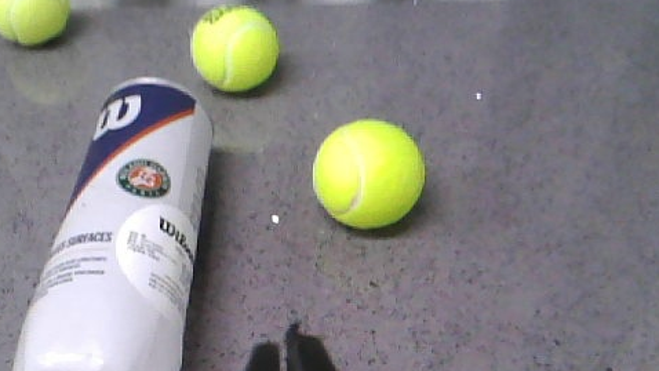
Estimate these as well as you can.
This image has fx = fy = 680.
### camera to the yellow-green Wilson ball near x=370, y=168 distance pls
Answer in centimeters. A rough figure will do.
39 cm.

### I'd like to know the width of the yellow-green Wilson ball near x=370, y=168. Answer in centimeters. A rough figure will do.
7 cm.

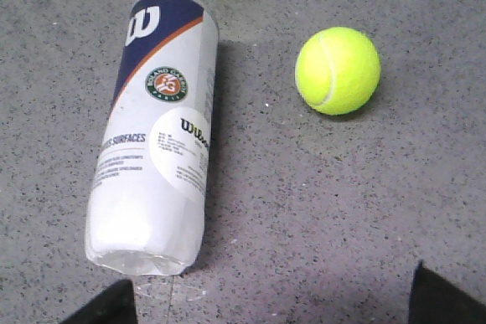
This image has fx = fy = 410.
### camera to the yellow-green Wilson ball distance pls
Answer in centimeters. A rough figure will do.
31 cm.

